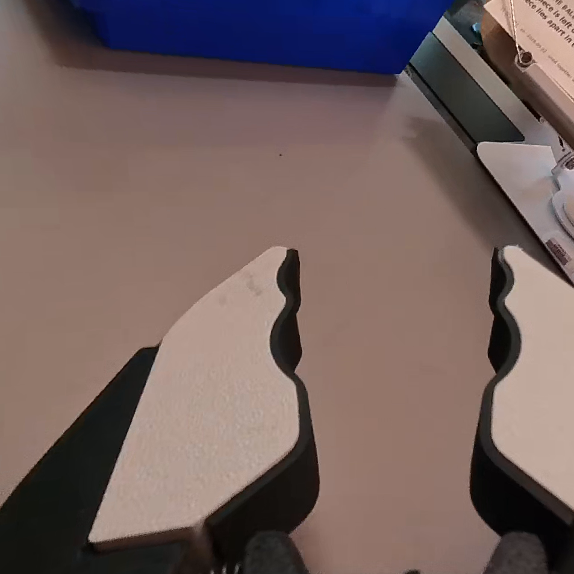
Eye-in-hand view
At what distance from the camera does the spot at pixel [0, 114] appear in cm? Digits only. 27.6
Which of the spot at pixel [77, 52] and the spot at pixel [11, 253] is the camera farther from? spot at pixel [77, 52]
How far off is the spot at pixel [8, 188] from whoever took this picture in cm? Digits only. 25.1
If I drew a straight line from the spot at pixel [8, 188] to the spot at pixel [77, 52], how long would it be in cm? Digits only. 12.0
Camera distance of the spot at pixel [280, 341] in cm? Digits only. 9.7
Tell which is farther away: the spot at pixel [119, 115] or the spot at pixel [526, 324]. spot at pixel [119, 115]
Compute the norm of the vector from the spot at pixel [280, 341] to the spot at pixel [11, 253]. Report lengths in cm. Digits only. 17.5
